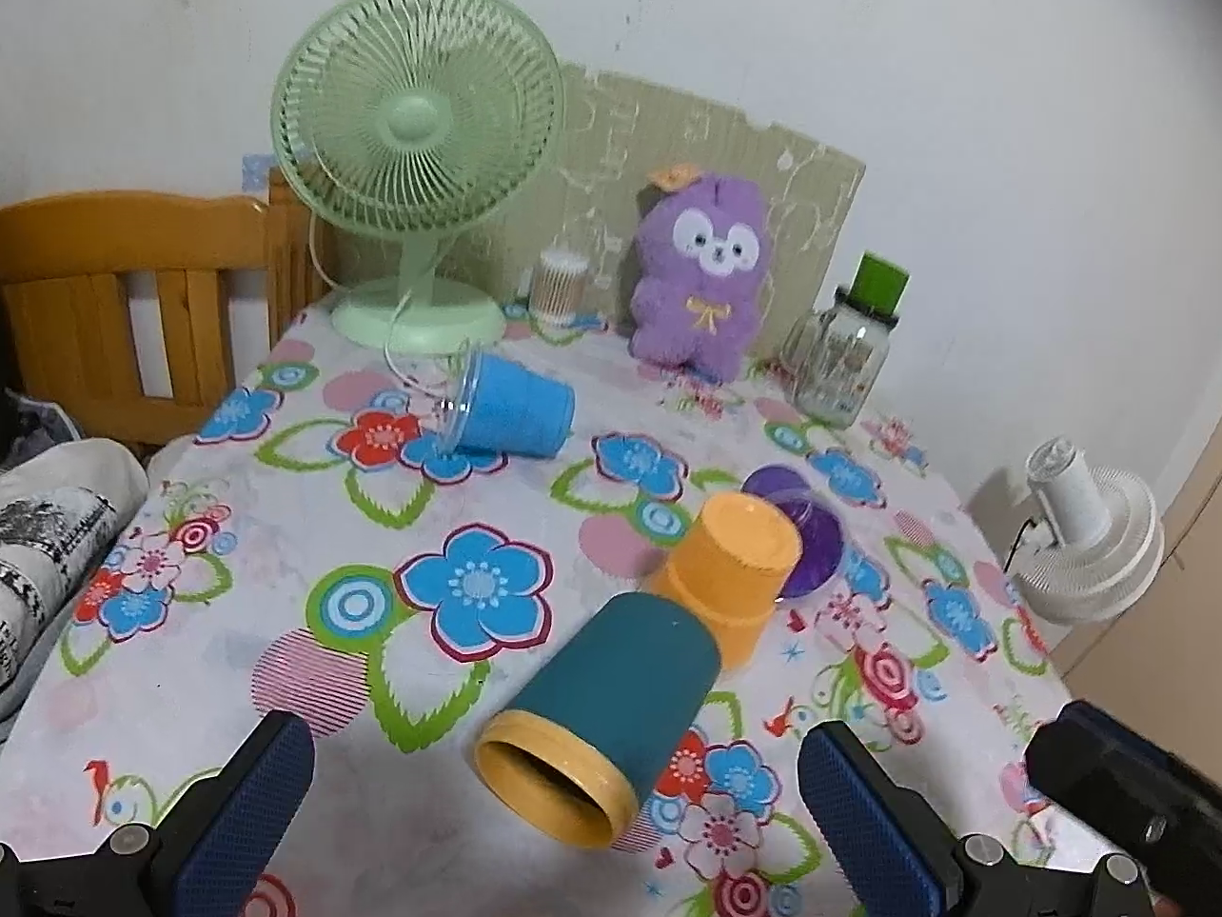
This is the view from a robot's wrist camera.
1. Starting at the green lid in the picture, which direction, left or right, leads horizontally to the blue cup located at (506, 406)?
Options: right | left
left
2. If this image were rotated 180 degrees, on which side of the green lid would the green fan be, right or left?
Options: right | left
right
3. From the middle of the image, which direction, right or left, should a sideways sweep go so that it meets the green fan on its way to the border?
Options: right | left
left
4. Switching sharp focus from the green lid to the green fan, should the focus distance move nearer or farther?
Options: nearer | farther
nearer
5. Cropping away the upper part of the picture bit by bit, which of the blue cup or the green fan is the last to remain?
Options: the green fan | the blue cup
the blue cup
